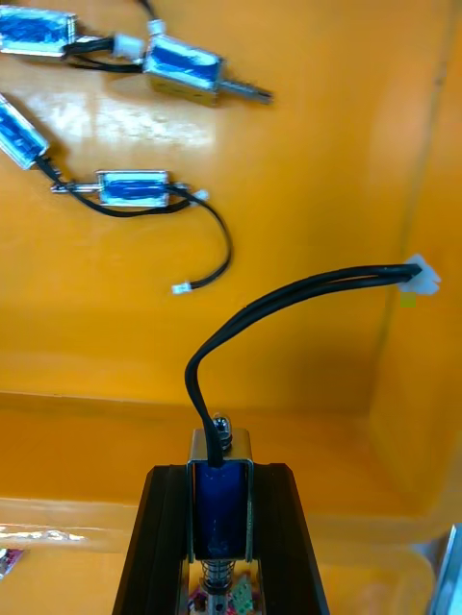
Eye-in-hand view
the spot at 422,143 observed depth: 17.2cm
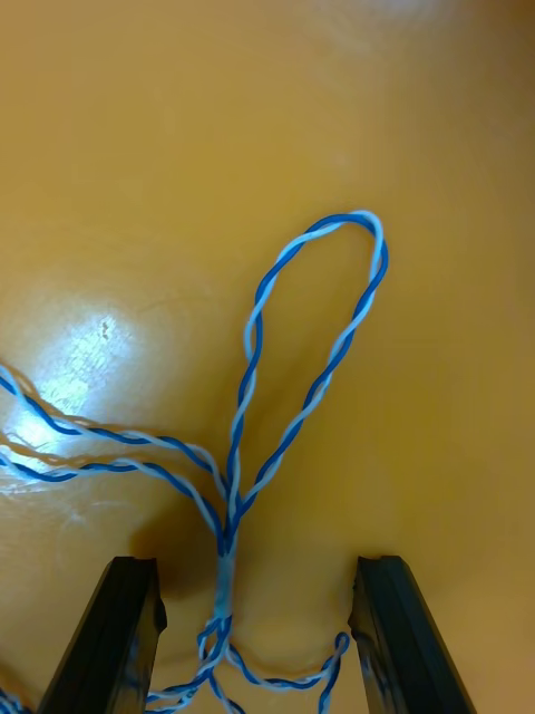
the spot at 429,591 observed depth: 10.1cm
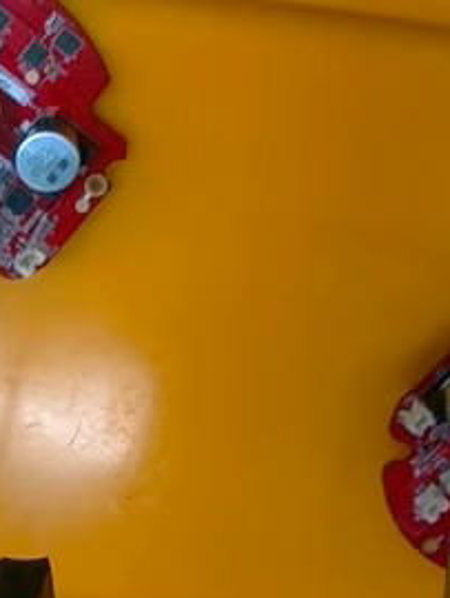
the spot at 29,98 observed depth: 22.7cm
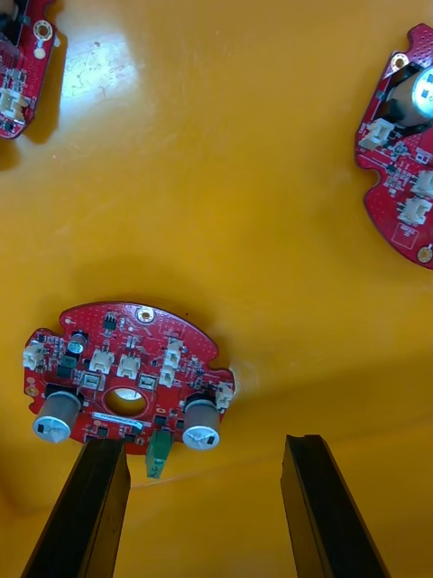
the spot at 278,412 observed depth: 17.6cm
